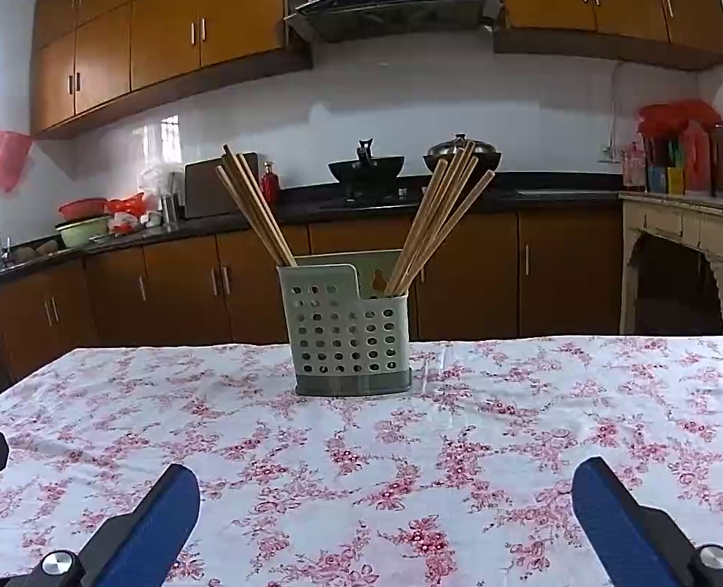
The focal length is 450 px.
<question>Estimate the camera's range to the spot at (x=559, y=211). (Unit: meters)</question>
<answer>1.478 meters</answer>
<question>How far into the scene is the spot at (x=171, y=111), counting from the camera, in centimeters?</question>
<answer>221.0 centimeters</answer>
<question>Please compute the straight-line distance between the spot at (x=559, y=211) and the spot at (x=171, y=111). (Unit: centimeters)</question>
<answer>203.8 centimeters</answer>
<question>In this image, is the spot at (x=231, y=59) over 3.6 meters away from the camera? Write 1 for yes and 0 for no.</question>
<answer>0</answer>
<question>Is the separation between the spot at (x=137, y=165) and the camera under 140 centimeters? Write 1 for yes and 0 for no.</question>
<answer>0</answer>
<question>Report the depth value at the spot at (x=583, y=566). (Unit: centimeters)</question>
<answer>20.9 centimeters</answer>
